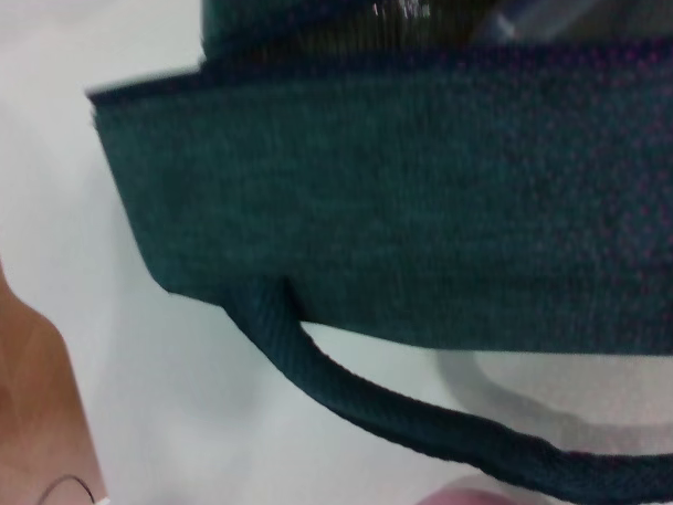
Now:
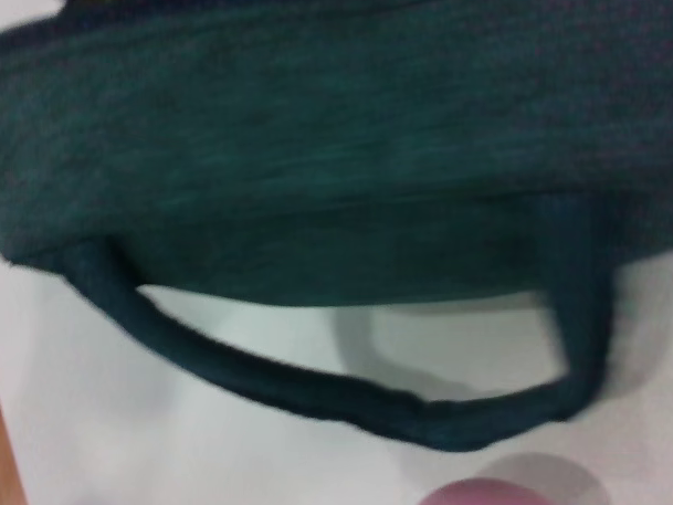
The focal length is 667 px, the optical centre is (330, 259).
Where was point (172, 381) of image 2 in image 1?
[260, 386]
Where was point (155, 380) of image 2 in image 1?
[242, 383]
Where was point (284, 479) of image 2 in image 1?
[375, 493]
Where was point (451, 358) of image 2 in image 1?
[560, 388]
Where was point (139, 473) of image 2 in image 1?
[224, 475]
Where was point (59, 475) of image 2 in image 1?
[140, 471]
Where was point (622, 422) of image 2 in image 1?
out of view
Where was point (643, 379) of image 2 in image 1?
out of view
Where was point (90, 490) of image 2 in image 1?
[172, 487]
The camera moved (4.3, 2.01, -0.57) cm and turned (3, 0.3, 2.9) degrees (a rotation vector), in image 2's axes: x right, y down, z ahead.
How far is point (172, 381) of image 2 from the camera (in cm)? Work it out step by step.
Same point in image 1: (260, 386)
Lens distortion: small
With the camera's turn undone = (260, 386) rotated by (-3, -0.3, -2.9) degrees = (263, 426)
Disparity in x = 263 - 172 = 91 px
Pixels from centre = 263 - 330 = -67 px
Depth = (focal length × move right - pixels from centre × move ahead) / disparity = (667 × 4.3 - (-67) × (-0.57)) / 91 = (2868.1 - 38.19) / 91 = 2829.91 / 91 = 31.1 cm
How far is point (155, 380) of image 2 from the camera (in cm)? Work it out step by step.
Same point in image 1: (242, 383)
Lens distortion: small
With the camera's turn undone = (242, 383) rotated by (-3, -0.3, -2.9) degrees = (245, 424)
Disparity in x = 245 - 155 = 90 px
Pixels from centre = 245 - 330 = -85 px
Depth = (focal length × move right - pixels from centre × move ahead) / disparity = (667 × 4.3 - (-85) × (-0.57)) / 90 = (2868.1 - 48.45) / 90 = 2819.65 / 90 = 31.3 cm
